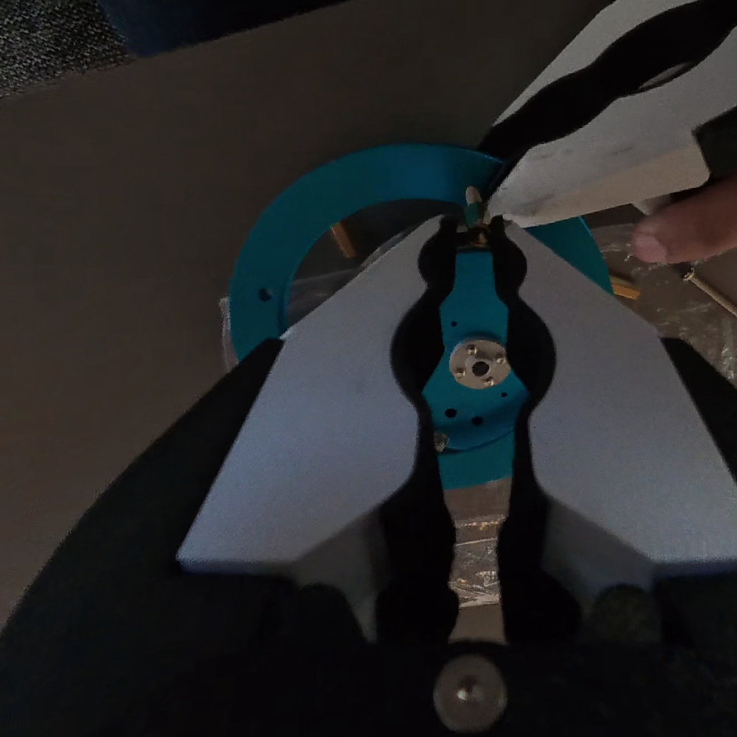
depth excess of pixel column 107, row 294 over pixel column 445, row 220 - 3.5 in
spatial distance the long screw at column 715, row 295 to pixel column 107, row 294 - 8.5 in
line length pixel column 204, row 596 to pixel column 445, row 220 - 3.5 in
Euclidean distance pixel column 483, row 303 to pixel column 561, row 610 - 6.3 in
lens-to-long screw at column 715, row 295 distance - 7.7 in
depth offset pixel column 124, row 458 relative to pixel column 483, row 303 - 2.8 in
farthest of pixel column 561, row 610 and pixel column 204, row 596 - Pixel column 561, row 610
